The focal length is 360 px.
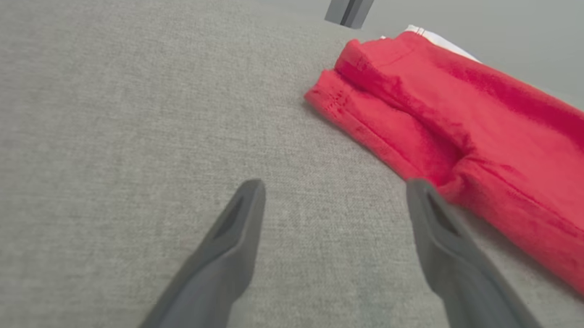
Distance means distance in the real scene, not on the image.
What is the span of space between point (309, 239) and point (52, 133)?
0.096 meters

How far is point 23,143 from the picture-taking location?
128 mm

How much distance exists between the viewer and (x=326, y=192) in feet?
0.484

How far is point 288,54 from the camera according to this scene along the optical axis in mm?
216

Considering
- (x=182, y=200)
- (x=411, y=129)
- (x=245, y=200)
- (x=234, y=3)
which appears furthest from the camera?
(x=234, y=3)

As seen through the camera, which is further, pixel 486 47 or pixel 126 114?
pixel 486 47

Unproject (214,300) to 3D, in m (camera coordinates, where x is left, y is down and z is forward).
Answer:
(0.015, 0.028, 0.077)

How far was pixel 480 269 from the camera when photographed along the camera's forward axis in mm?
69

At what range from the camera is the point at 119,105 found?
150 mm

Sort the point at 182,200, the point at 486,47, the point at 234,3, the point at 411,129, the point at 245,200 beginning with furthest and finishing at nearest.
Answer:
1. the point at 486,47
2. the point at 234,3
3. the point at 411,129
4. the point at 182,200
5. the point at 245,200

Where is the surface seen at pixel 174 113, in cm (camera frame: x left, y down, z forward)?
(4.9, -2.1, 15.5)

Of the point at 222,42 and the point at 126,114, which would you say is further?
the point at 222,42

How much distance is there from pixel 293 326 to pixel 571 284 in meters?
0.126

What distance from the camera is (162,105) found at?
15.6 cm

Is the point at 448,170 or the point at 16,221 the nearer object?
the point at 16,221

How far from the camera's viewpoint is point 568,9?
545mm

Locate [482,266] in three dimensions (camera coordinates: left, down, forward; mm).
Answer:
(-38, 21, 70)

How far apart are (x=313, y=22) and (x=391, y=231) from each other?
183 millimetres

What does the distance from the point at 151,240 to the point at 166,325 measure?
5.2 cm

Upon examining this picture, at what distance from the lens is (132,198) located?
12.5cm

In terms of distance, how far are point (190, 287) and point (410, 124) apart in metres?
0.134

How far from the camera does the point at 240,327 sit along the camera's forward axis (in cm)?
10.8

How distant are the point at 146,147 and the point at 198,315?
8.4 centimetres
